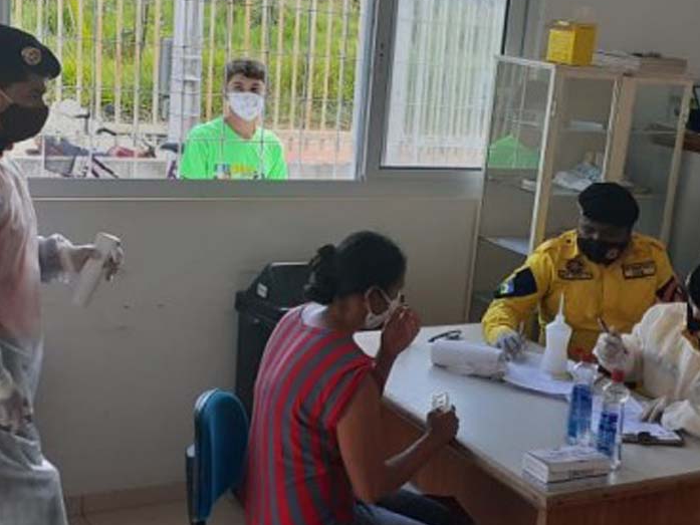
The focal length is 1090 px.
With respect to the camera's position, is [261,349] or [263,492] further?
[261,349]

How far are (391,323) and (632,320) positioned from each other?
112 cm

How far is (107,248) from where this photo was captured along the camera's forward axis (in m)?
2.82

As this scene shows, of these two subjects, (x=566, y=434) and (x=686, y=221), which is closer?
(x=566, y=434)

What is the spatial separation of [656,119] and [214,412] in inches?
97.4

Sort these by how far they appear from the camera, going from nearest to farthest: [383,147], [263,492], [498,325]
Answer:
[263,492] → [498,325] → [383,147]

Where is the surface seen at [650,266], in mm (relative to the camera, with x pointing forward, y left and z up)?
(3325, -921, -12)

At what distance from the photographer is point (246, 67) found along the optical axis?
361 cm

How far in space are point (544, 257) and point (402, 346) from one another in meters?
0.98

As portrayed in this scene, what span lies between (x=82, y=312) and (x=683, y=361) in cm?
181

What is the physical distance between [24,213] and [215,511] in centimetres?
147

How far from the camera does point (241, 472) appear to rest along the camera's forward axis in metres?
2.40

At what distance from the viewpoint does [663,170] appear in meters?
4.10

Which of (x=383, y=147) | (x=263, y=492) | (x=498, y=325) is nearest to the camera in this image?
(x=263, y=492)

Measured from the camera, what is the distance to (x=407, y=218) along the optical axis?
12.9 ft

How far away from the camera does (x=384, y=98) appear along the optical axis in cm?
388

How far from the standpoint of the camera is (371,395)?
2188mm

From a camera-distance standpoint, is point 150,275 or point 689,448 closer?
point 689,448

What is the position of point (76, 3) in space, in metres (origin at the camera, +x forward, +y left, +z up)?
(3.31, 0.82, 0.78)

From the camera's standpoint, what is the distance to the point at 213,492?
90.4 inches

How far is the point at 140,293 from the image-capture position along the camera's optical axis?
138 inches

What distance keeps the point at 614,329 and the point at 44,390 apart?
5.81 feet

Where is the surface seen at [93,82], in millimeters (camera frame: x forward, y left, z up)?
(3387, 791, 556)
